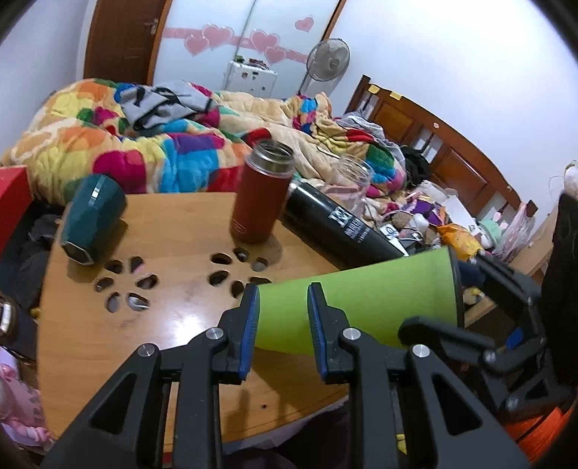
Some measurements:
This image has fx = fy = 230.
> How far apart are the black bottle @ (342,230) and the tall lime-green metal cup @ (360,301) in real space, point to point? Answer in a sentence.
Measured point to point, the black bottle @ (342,230) and the tall lime-green metal cup @ (360,301) are 20.6 centimetres apart.
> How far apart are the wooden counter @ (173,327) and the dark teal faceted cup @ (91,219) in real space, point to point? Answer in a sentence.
Measured point to point, the wooden counter @ (173,327) and the dark teal faceted cup @ (91,219) are 14.3 centimetres apart.
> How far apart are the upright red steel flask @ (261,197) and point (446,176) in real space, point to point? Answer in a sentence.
Measured point to point, the upright red steel flask @ (261,197) and point (446,176) are 125.8 centimetres apart.
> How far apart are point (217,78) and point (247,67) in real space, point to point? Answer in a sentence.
Measured point to point, point (217,78) and point (247,67) are 49.7 centimetres apart.
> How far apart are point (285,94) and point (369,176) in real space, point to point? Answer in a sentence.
Measured point to point, point (285,94) and point (369,176) are 216.2 centimetres apart.
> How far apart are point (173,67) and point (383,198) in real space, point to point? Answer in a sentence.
Measured point to point, point (173,67) and point (383,198) are 197.6 centimetres apart.
